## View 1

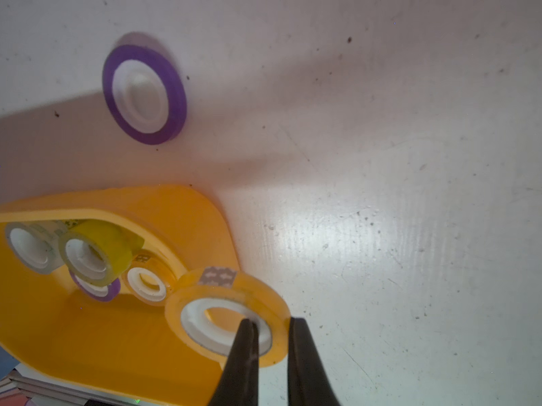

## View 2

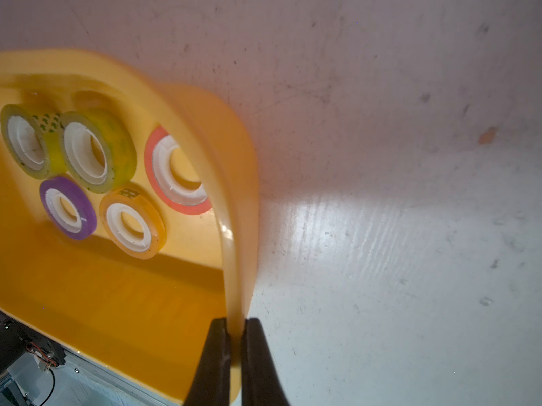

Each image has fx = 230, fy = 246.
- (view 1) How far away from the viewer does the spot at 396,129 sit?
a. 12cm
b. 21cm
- a
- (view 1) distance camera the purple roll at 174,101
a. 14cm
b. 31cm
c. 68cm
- a
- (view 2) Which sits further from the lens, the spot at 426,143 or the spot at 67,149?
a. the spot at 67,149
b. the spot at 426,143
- a
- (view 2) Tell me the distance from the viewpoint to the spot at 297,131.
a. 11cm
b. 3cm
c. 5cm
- a
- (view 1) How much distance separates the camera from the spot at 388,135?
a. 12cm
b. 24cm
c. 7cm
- a
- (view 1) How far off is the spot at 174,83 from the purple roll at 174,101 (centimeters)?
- 1cm.
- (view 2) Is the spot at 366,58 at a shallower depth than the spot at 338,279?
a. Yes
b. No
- a
